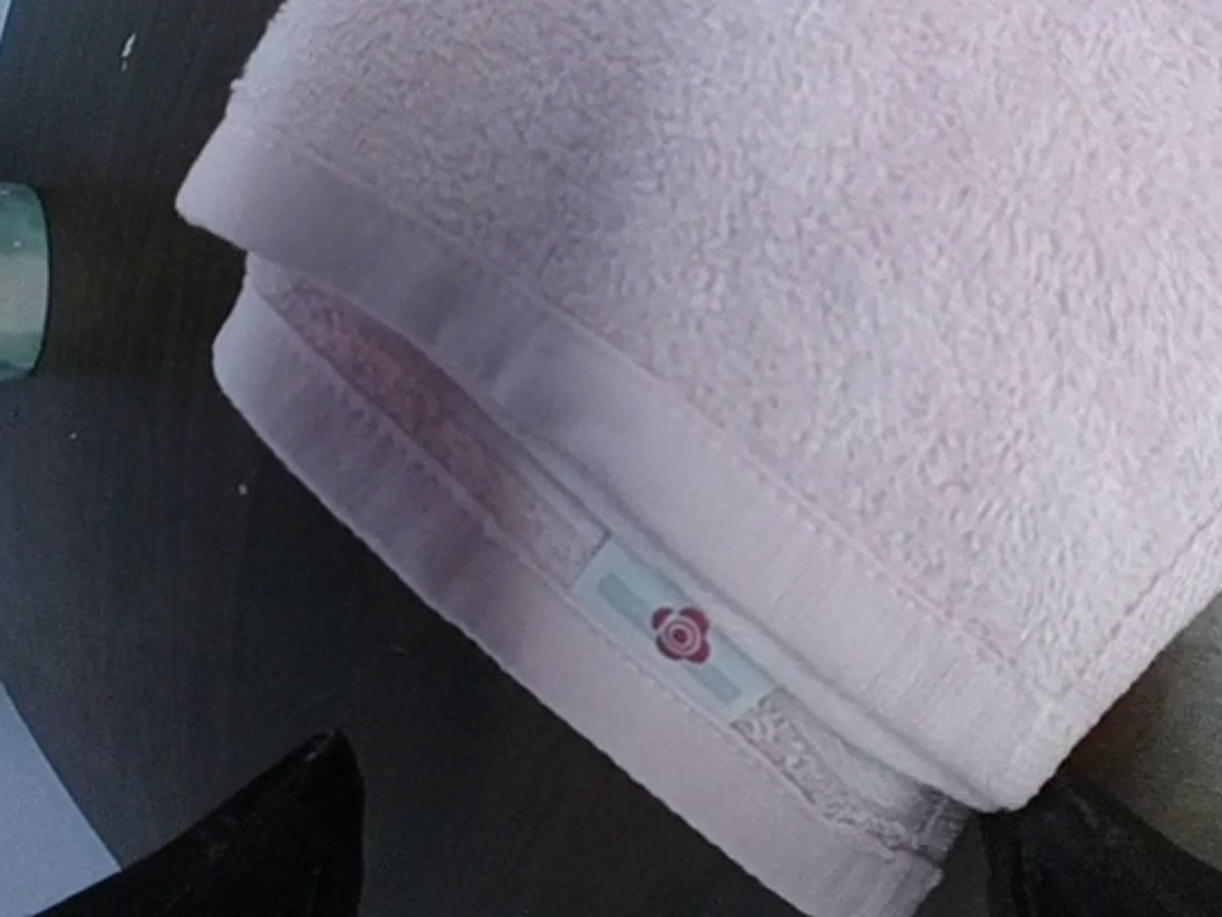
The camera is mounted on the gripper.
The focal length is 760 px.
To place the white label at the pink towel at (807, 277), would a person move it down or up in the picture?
up
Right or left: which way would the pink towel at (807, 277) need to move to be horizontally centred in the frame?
left
